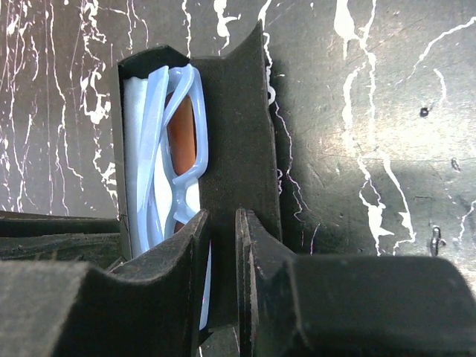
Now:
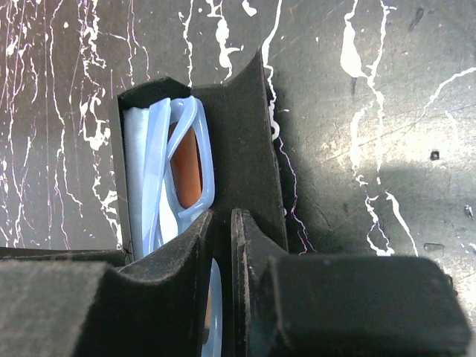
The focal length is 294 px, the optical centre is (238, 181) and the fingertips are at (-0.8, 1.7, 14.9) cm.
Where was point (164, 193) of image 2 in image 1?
[159, 161]
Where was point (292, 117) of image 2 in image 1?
[288, 82]
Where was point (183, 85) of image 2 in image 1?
[182, 55]
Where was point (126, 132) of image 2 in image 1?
[125, 100]
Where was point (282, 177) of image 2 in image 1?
[278, 140]
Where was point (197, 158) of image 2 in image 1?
[193, 126]
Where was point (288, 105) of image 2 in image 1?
[283, 70]
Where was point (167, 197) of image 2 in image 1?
[163, 164]
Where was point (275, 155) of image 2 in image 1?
[271, 121]
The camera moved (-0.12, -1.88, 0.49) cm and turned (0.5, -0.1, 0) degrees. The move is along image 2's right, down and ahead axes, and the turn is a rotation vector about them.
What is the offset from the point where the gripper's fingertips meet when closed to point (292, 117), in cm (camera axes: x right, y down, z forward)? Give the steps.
Same point in image 1: (288, 82)
Lens distortion: small
With the camera's turn undone = (288, 82) rotated by (-0.5, 0.1, 0) degrees = (288, 85)
Shift in y = 85 - 117 = -32 px
Pixels from centre = 85 - 181 = -96 px
Depth = (focal length * move down - pixels from centre * move ahead) / shift = (294 * (-1.88) - (-96) * 0.49) / (-32) = (-552.72 - (-47.04)) / (-32) = -505.68 / (-32) = 15.8 cm
Right of the camera = (x - centre x) * depth / focal length = (292 - 238) * 15.8 / 294 = 2.9 cm
Down from the camera = (y - centre y) * depth / focal length = (117 - 181) * 15.8 / 294 = -3.4 cm
From the fingertips = (right, down, depth) - fingertips = (2.9, -3.4, 15.8) - (-0.8, 1.7, 14.9) = (3.7, -5.1, 0.9) cm
Between the fingers? no
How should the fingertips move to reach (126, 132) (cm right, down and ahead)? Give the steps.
Same point in image 1: (125, 100)
Lens distortion: small
With the camera's turn undone = (125, 100) rotated by (-0.5, 0.1, 0) degrees = (126, 103)
Shift in y = 103 - 132 = -29 px
Pixels from centre = 103 - 181 = -78 px
Depth = (focal length * move down - pixels from centre * move ahead) / shift = (294 * (-1.88) - (-78) * 0.49) / (-29) = (-552.72 - (-38.22)) / (-29) = -514.5 / (-29) = 17.7 cm
Right of the camera = (x - centre x) * depth / focal length = (126 - 238) * 17.7 / 294 = -6.7 cm
Down from the camera = (y - centre y) * depth / focal length = (132 - 181) * 17.7 / 294 = -2.9 cm
From the fingertips = (right, down, depth) - fingertips = (-6.7, -2.9, 17.7) - (-0.8, 1.7, 14.9) = (-5.9, -4.6, 2.8) cm
Between the fingers? no
